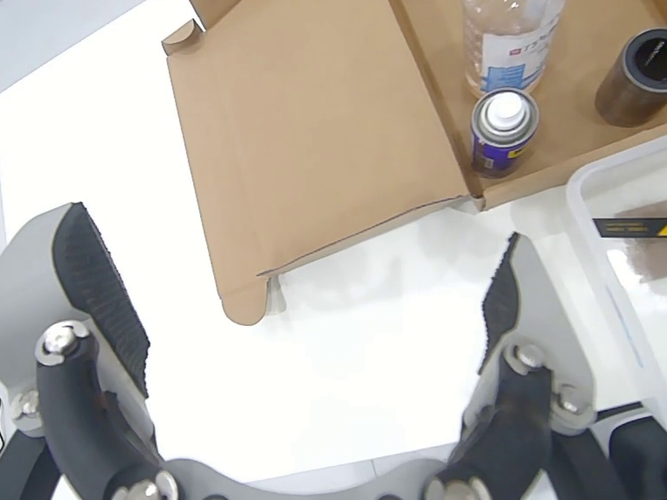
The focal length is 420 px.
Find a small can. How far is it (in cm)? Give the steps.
Pixel: (504, 120)
Edge pixels: (471, 132), (534, 132)
Span in the image = 534 - 471 = 63 px
Physical span ≈ 4.1 cm
Distance = focal length · physical span / span in the image = 420 · 4.1 / 63 = 27.3 cm
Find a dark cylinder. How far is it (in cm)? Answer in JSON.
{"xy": [659, 62], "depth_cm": 29.6}
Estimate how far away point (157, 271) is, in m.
0.482
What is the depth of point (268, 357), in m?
0.425
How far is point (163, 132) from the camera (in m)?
0.507
